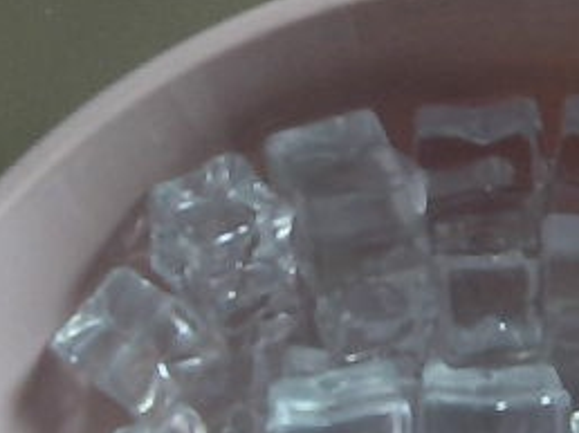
Query: Not the pixel distance, the real one: how far is the surface at (153, 131) from the surface at (342, 378)? [m] Leave out the unit.
Result: 0.06
Query: What distance is there between the surface at (557, 263) and the surface at (122, 429)? [m] Leave out the unit.
Result: 0.08
Query: Checking: how far is the surface at (153, 131) from my camera right now? [m] Leave out the unit.
Result: 0.15
Query: Checking: how far is the surface at (122, 429) from my camera right now? [m] Leave out the unit.
Result: 0.19
Query: What is the distance between the camera and the surface at (342, 378)? [m] Leave out the unit.
Result: 0.18
Query: How far away from the viewer does the surface at (539, 422) sit? [m] Leave out the unit.
Result: 0.18
